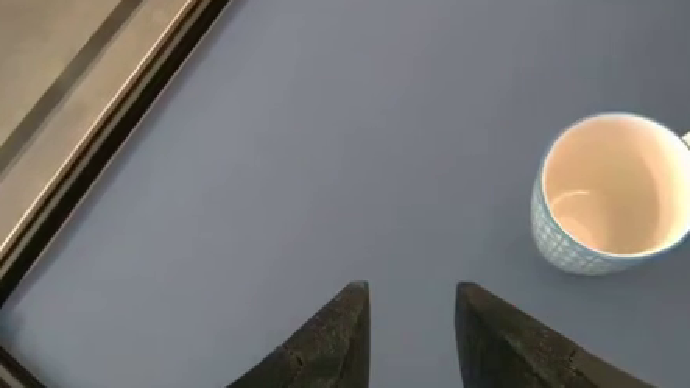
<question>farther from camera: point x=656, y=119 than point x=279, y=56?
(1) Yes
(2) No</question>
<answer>(2)</answer>
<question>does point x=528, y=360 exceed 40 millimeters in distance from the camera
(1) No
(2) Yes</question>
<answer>(2)</answer>
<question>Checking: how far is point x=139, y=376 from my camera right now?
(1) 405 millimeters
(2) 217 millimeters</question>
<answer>(1)</answer>
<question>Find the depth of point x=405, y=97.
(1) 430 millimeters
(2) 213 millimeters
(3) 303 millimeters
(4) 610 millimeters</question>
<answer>(1)</answer>
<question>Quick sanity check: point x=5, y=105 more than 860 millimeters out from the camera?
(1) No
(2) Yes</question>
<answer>(2)</answer>
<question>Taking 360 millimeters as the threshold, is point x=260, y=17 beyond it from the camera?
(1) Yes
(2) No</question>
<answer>(1)</answer>
